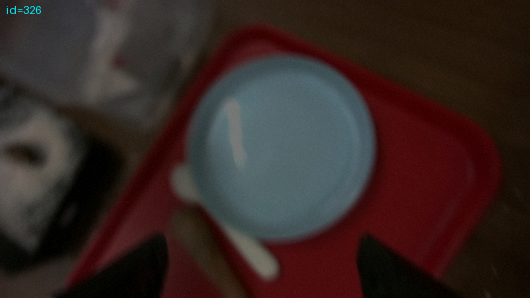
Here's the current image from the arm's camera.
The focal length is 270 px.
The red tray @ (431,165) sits 218 mm from the gripper's fingertips.
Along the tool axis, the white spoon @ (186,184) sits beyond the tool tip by 181 mm.
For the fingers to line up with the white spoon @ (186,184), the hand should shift 85 mm to the left.
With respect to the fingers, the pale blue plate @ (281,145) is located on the right.
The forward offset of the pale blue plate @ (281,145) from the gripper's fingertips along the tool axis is 186 mm.
